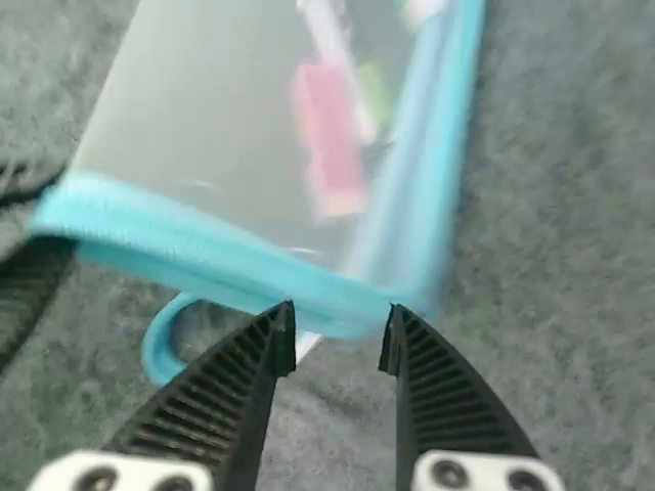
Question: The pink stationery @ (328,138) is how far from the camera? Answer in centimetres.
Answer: ~23 centimetres

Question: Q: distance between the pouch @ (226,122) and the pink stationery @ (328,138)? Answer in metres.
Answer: ~0.05 metres

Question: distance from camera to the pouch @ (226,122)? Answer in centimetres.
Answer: ~22 centimetres

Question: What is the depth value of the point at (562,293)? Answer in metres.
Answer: ~0.23 metres

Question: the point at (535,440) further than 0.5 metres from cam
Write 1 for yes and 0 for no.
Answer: 0

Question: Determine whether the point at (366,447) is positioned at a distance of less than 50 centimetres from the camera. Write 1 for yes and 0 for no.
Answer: 1

